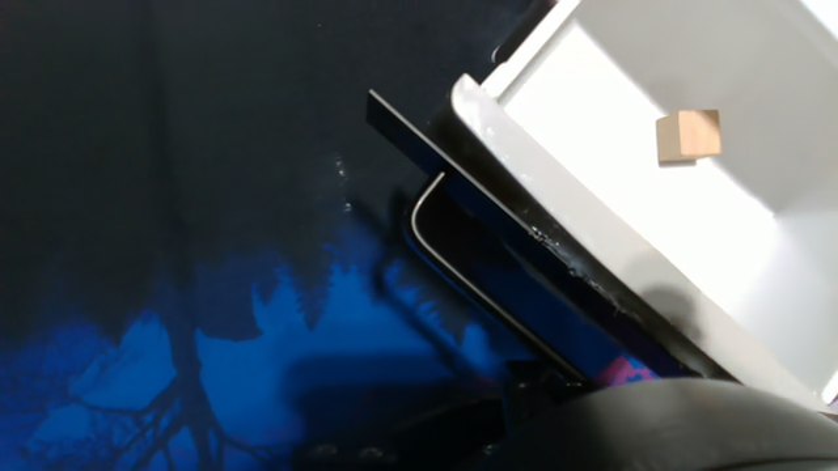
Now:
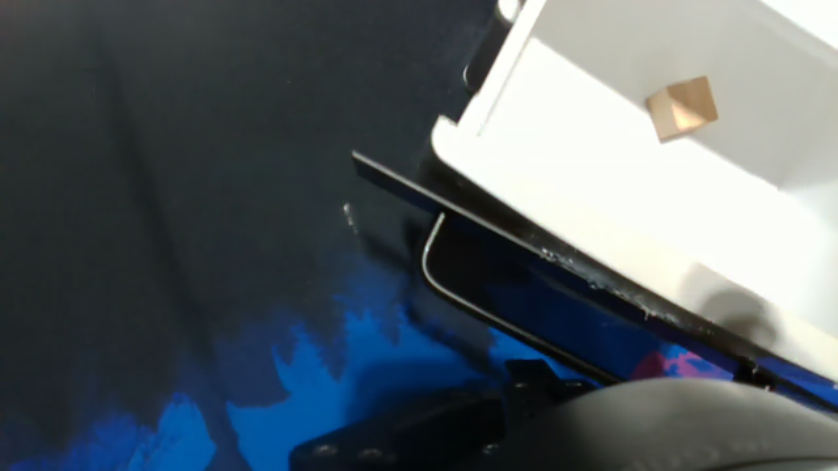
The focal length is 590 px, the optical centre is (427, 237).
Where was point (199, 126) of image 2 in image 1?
[221, 50]
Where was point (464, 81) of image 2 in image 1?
[491, 60]
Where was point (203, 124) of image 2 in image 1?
[225, 50]
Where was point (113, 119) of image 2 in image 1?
[135, 25]
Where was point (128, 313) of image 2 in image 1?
[113, 222]
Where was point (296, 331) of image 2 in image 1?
[279, 273]
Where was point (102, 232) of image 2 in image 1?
[102, 135]
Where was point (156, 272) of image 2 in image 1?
[149, 187]
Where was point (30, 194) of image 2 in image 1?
[35, 82]
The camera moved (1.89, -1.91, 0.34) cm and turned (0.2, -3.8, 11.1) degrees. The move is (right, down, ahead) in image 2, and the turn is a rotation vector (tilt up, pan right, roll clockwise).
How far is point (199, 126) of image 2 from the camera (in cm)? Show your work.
Same point in image 1: (221, 50)
Lens distortion: small
Without the rotation = (221, 50) rotated by (-0.2, 3.8, -11.1) degrees = (233, 95)
Parallax in x = 233 − 199 = 34 px
Pixels from centre = 233 − 427 = -194 px
Depth = (focal length × move right − pixels from centre × move ahead) / parallax = (590 × 1.89 − (-194) × 0.34) / 34 = (1115.1 − (-65.96)) / 34 = 1181.06 / 34 = 34.7 cm
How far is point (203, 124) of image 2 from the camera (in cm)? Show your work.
Same point in image 1: (225, 50)
Lens distortion: small
Without the rotation = (225, 50) rotated by (-0.2, 3.8, -11.1) degrees = (237, 94)
Parallax in x = 237 − 203 = 34 px
Pixels from centre = 237 − 427 = -190 px
Depth = (focal length × move right − pixels from centre × move ahead) / parallax = (590 × 1.89 − (-190) × 0.34) / 34 = (1115.1 − (-64.6)) / 34 = 1179.7 / 34 = 34.7 cm
